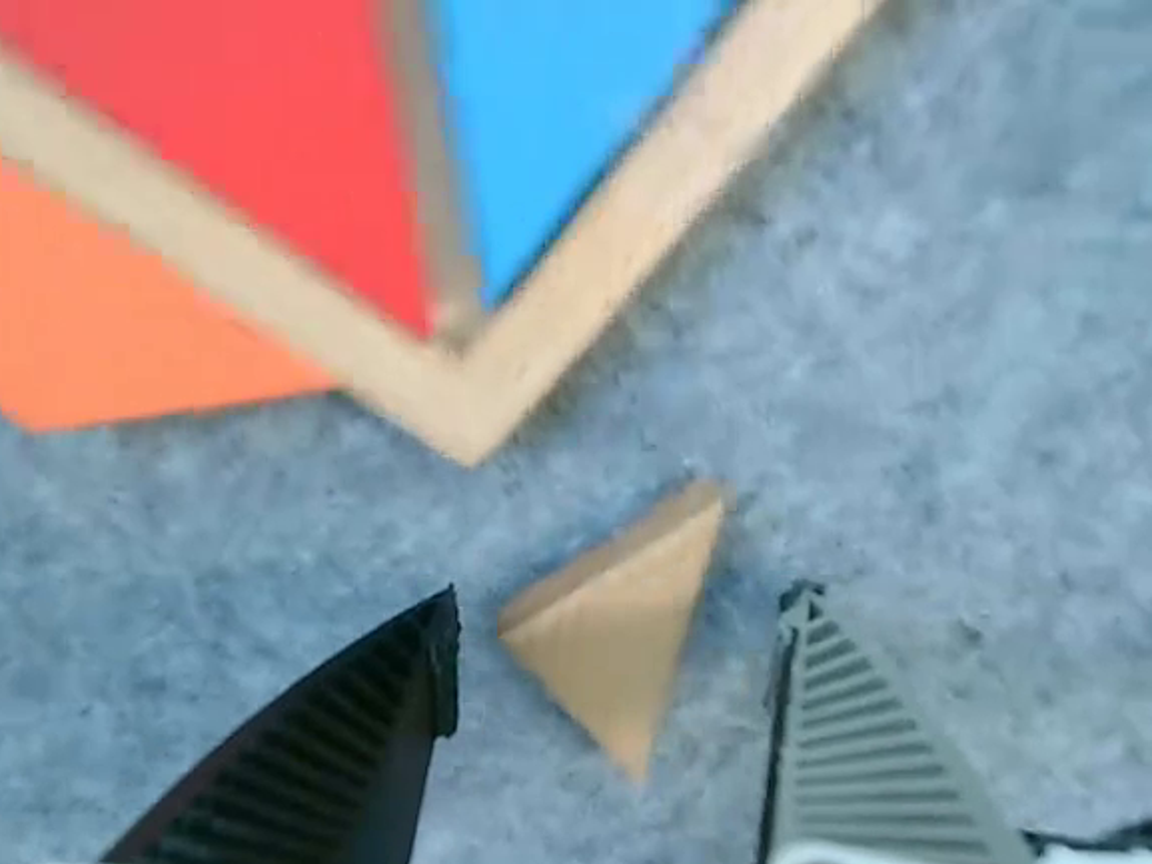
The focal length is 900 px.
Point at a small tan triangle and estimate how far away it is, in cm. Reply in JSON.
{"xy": [617, 635], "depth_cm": 11.8}
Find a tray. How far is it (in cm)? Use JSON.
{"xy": [476, 390], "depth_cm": 10.0}
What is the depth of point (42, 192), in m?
0.089
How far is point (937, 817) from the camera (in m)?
0.082
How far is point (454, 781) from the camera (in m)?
0.138
